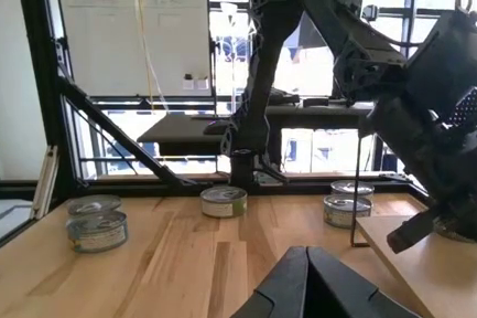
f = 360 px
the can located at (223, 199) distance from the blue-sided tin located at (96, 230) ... 21.7 cm
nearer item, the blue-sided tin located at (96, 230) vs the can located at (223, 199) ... the blue-sided tin
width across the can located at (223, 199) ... 8.0 cm
